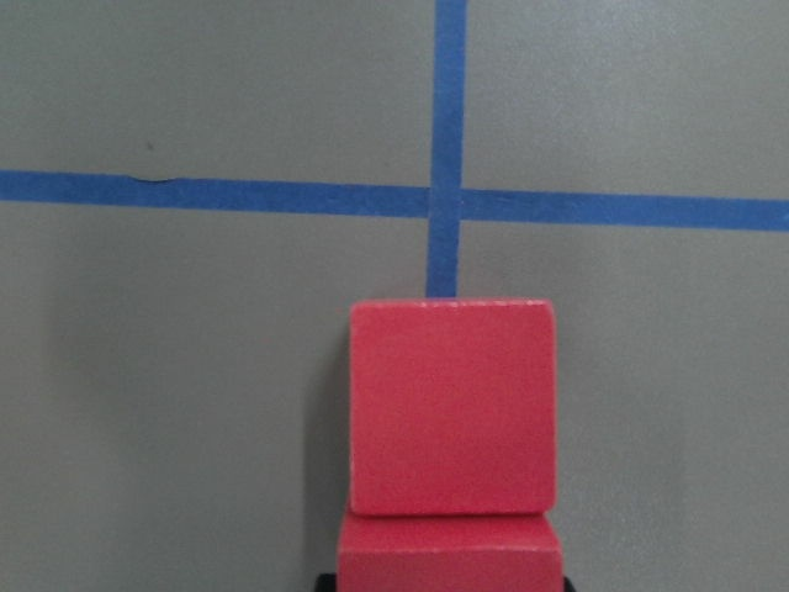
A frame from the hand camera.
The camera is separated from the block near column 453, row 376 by 13.6 centimeters.
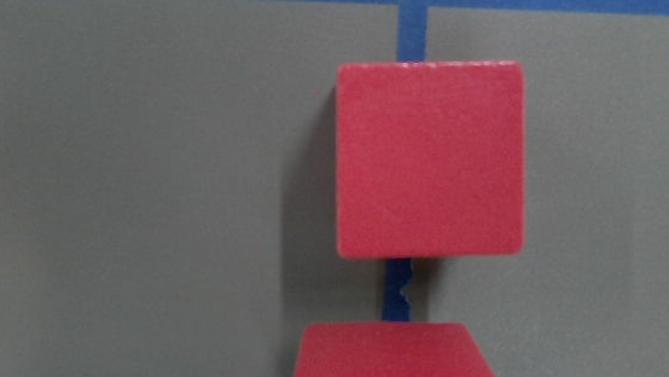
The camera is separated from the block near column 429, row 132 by 14.6 centimeters.
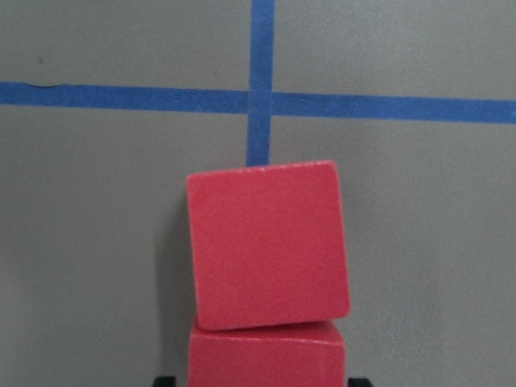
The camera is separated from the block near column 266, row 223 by 13.5 centimeters.
